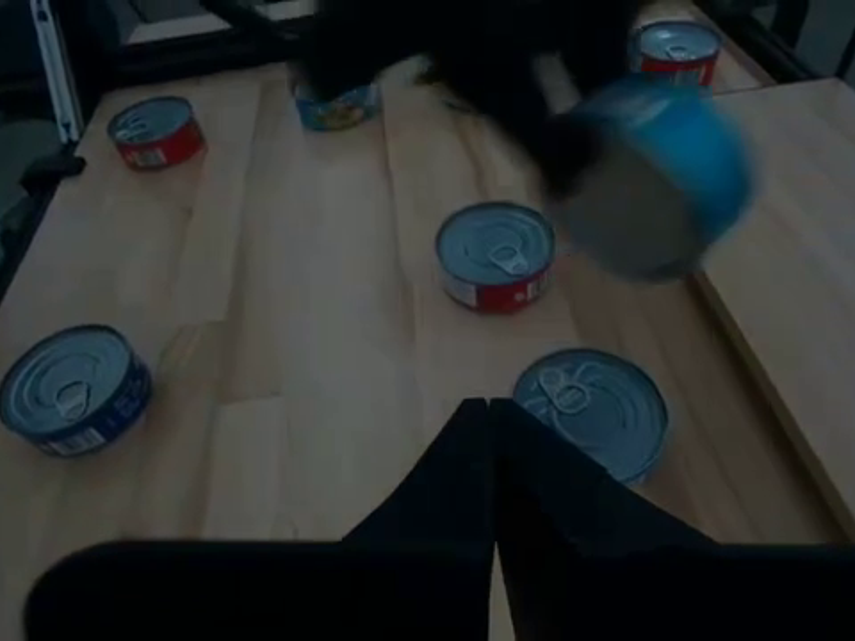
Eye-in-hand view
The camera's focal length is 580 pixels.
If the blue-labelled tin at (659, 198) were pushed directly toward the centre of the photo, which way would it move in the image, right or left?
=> Left
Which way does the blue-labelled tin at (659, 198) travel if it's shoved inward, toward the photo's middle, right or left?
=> Left
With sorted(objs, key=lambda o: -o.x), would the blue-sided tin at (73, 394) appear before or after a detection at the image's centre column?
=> After
